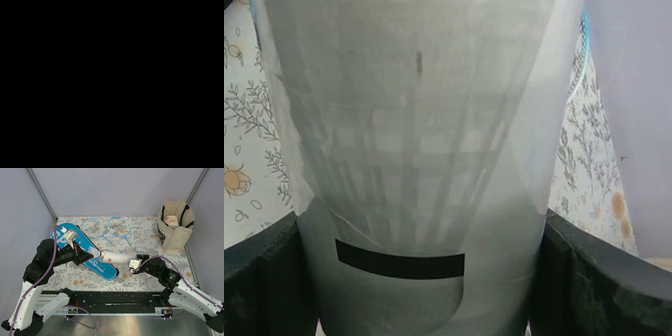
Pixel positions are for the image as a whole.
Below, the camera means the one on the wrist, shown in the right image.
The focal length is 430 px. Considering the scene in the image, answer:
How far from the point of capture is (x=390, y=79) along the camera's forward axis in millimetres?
65

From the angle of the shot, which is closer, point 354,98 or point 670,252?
point 354,98

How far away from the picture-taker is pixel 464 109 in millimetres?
70

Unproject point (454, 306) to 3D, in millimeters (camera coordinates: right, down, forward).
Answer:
(1, 29, 93)

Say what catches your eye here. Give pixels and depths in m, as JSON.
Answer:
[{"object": "tube", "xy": [410, 101], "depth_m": 0.067}]

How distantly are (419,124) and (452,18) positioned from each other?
0.69 inches

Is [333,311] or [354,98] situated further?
[333,311]

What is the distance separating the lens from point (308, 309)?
115 mm

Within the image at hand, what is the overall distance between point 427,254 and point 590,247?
0.123 feet

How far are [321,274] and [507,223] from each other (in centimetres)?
4.4

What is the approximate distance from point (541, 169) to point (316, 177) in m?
0.044

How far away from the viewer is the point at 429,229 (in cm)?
8.1

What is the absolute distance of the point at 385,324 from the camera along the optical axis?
95 mm

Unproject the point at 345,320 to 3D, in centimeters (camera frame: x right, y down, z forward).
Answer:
(-2.4, 3.6, 10.0)

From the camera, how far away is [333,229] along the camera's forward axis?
0.280 ft

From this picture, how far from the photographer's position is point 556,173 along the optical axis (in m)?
0.555

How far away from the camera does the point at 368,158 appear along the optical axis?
0.239 feet

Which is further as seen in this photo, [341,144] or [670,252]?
[670,252]
